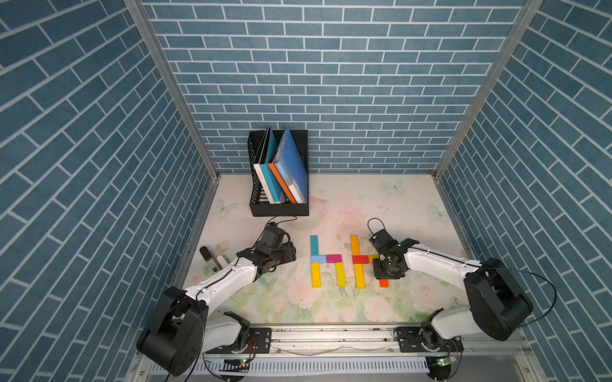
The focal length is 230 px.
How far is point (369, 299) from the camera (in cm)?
84.2
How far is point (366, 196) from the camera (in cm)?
115.0
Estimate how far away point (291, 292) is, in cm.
85.2
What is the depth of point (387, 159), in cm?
121.7
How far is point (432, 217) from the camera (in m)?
1.080
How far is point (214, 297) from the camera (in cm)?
47.2
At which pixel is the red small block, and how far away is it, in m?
(356, 259), 0.937 m
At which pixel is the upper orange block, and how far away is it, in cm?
(354, 243), 98.0 cm
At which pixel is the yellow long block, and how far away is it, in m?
(316, 271), 0.898 m
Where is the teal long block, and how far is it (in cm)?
(314, 243), 98.1 cm
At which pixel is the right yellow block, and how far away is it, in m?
(359, 273), 0.895 m
